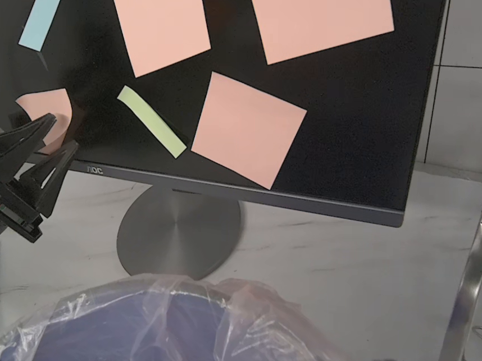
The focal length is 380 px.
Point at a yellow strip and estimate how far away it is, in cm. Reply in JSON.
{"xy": [128, 96], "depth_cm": 34.9}
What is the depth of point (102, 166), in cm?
42.3
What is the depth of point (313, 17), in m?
0.242
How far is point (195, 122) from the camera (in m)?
0.332
